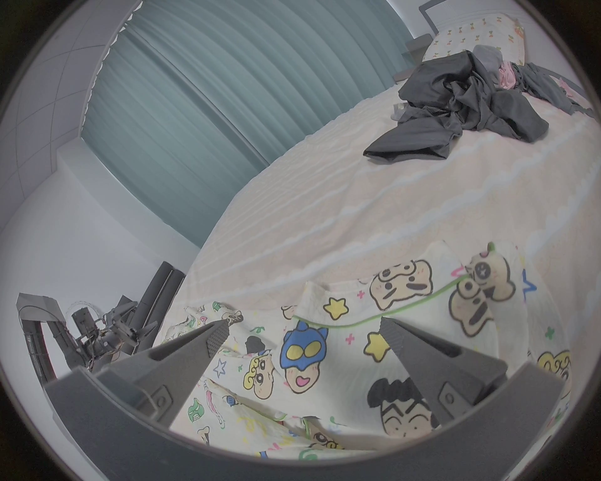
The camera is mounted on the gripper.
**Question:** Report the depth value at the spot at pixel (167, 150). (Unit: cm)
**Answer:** The depth is 120.8 cm.

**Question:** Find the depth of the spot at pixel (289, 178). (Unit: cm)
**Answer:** That's 53.1 cm.

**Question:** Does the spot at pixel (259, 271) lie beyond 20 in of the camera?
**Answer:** no

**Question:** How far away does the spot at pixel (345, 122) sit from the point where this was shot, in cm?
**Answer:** Approximately 61.1 cm.

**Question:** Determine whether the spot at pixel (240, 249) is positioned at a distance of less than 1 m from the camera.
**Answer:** yes

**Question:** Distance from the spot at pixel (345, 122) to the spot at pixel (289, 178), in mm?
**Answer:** roughly 405 mm

